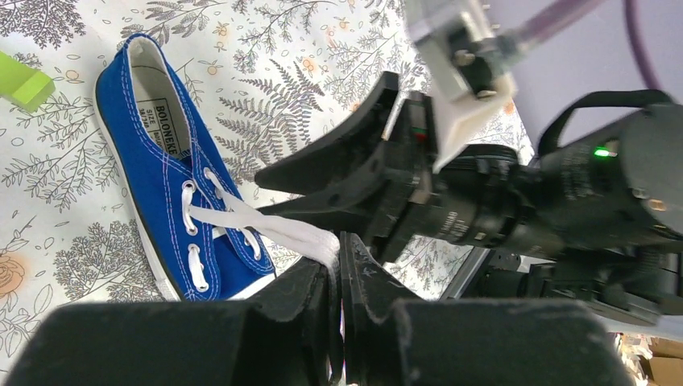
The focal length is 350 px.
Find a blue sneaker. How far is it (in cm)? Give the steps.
Location: (209, 259)
Edge pixels: (128, 195), (218, 152)
Size in the image = √((218 - 128)² + (195 - 152)²) = 100 px
Physical size ≈ 7.3 cm
Distance from the camera = focal length · physical size / size in the image = 350 · 7.3 / 100 = 25.6 cm
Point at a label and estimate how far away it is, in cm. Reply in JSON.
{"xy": [152, 108], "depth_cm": 28.0}
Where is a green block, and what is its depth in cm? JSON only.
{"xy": [26, 86], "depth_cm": 22.9}
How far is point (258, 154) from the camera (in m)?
0.346
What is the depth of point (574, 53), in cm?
55.6
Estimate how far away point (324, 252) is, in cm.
11.3
